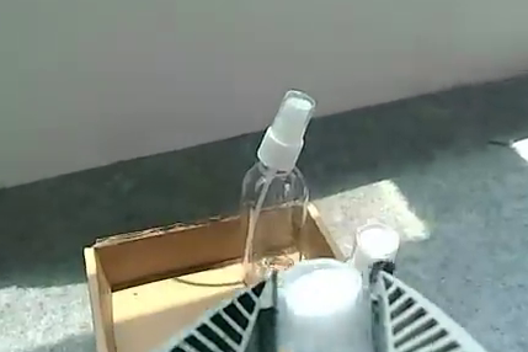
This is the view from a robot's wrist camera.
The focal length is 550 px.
(1) For grasp planning: is the width of the white cap at 282,144 less than 30 mm?
a. Yes
b. No
Solution: a
(2) Which direction, right or left, gets the white cap at 282,144 over to the cardboard box at 155,280?
a. right
b. left
Solution: b
(3) Across the image, toward the bottle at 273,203, which way does the cardboard box at 155,280 need to go? Left or right?
a. right
b. left
Solution: a
